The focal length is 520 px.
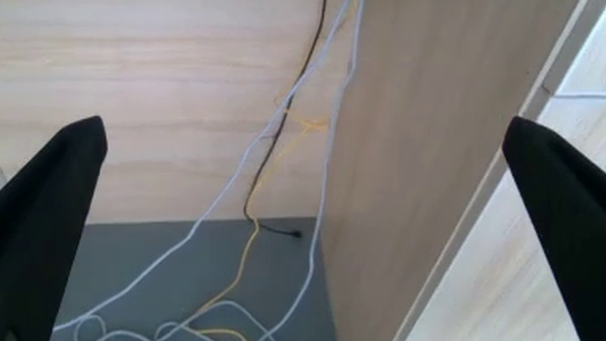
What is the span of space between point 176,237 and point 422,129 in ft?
2.481

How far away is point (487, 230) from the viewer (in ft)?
1.853

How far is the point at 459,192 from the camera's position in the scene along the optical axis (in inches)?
23.15

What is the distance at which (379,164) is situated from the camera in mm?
838

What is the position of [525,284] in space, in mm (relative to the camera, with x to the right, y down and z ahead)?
(263, 135, 653)

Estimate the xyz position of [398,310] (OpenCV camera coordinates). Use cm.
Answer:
(13.6, 19.9, 77.3)

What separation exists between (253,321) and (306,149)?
38.2 centimetres

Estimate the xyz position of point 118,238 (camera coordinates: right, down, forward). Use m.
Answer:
(-0.431, 0.163, 1.240)

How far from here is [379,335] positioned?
85.8 cm

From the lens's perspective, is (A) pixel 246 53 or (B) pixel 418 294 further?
(A) pixel 246 53

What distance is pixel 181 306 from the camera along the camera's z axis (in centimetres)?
115.6

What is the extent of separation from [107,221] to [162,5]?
0.603m

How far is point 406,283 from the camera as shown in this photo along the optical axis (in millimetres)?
736

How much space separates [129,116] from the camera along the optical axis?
1034 millimetres

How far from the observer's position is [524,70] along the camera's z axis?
46.5cm

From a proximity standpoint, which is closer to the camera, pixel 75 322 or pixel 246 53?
pixel 246 53

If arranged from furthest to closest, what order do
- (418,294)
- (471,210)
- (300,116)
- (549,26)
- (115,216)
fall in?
(115,216) > (300,116) > (418,294) > (471,210) > (549,26)

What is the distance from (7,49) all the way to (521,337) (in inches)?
36.54

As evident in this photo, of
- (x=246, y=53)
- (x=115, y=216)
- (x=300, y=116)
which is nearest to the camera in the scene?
(x=246, y=53)

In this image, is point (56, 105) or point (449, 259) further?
point (56, 105)

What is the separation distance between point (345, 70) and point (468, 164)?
47.8cm

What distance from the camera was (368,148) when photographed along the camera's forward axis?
2.929ft

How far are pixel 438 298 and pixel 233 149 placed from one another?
590 mm
